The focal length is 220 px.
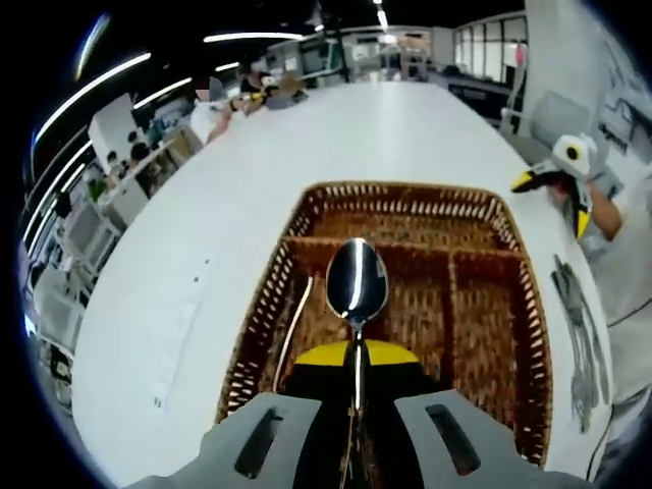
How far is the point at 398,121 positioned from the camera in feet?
1.758

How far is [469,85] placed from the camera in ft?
5.611

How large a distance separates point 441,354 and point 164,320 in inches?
14.22

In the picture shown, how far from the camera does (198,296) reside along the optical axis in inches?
9.76

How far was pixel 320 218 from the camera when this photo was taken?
0.292 metres

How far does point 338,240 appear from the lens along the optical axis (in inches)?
8.16

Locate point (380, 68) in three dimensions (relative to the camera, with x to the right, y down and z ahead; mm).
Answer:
(787, -4038, 3485)

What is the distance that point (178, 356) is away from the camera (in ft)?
0.629

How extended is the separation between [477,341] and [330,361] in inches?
6.05

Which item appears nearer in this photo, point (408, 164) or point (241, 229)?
point (241, 229)

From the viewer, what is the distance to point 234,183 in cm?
43.3

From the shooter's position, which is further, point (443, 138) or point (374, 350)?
point (443, 138)

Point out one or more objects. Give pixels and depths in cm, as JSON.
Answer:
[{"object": "white table", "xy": [183, 306], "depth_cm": 24.1}, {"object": "wicker cutlery basket", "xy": [299, 219], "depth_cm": 25.0}, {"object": "spoon", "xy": [357, 279], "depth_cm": 13.9}]

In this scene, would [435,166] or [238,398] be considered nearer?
[238,398]

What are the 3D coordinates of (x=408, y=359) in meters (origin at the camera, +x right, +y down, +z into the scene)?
(0.029, 0.049, 0.087)

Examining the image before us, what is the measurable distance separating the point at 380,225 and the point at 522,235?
0.211 metres

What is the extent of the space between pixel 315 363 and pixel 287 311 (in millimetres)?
136

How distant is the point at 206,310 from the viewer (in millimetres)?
233
